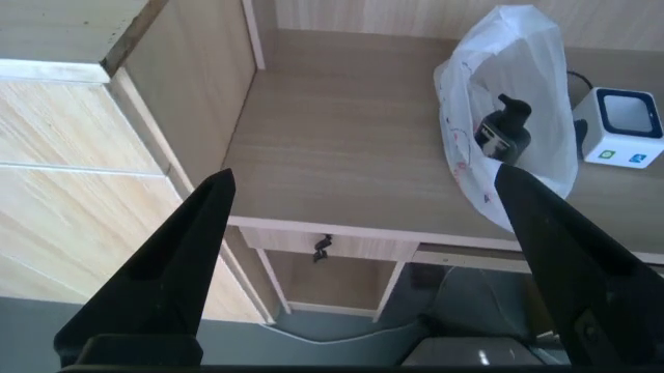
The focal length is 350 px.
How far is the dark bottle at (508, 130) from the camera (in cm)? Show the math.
Actual span ≈ 6.5 cm
Endpoints: (484, 118), (529, 141)
Span in pixels = √((529 − 484)² + (141 − 118)²) = 51 px
Distance from the camera = focal length × actual span ÷ span in pixels = 350 × 6.5 ÷ 51 = 44.6 cm
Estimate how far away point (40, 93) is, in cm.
30.7
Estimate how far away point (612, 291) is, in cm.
7.7
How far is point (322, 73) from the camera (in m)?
0.677
